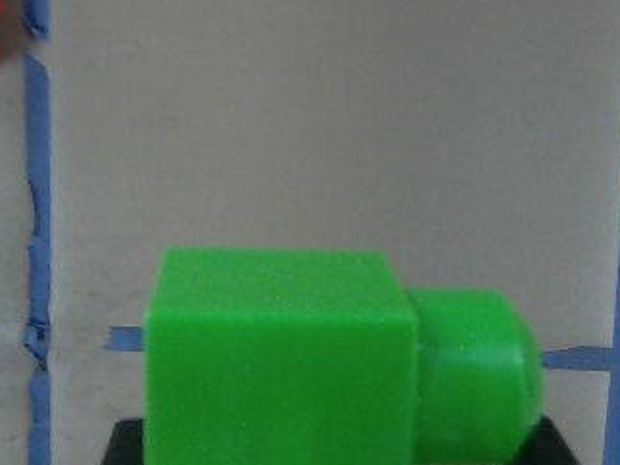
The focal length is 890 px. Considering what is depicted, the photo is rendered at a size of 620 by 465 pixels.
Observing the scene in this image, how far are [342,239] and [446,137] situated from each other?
0.191 feet

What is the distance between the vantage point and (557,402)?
0.386 metres

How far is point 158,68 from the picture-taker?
0.344 metres

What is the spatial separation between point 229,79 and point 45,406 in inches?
6.18

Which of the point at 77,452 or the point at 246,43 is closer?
the point at 246,43

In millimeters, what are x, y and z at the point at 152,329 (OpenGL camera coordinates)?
(-21, -13, -123)

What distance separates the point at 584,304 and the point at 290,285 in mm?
268

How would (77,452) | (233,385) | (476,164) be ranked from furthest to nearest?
(77,452) → (476,164) → (233,385)

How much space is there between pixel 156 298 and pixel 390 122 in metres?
0.240

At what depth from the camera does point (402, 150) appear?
1.171ft

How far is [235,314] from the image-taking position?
0.403 ft

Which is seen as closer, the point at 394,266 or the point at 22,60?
the point at 22,60

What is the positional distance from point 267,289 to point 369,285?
1.6 cm

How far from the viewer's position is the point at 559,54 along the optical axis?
350 millimetres

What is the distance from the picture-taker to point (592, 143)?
359 millimetres

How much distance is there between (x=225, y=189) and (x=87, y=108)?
0.209ft

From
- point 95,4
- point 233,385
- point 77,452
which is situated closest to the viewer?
point 233,385

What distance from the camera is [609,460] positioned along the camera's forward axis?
0.393 m

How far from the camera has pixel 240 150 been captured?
0.354 m

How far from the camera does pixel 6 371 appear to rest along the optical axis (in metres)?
0.373

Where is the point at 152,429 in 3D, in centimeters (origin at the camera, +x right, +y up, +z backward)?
(-2.2, -2.7, -12.7)

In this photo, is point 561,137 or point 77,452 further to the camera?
point 77,452

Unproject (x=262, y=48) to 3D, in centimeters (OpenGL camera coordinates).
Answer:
(-1.9, 7.2, -34.4)
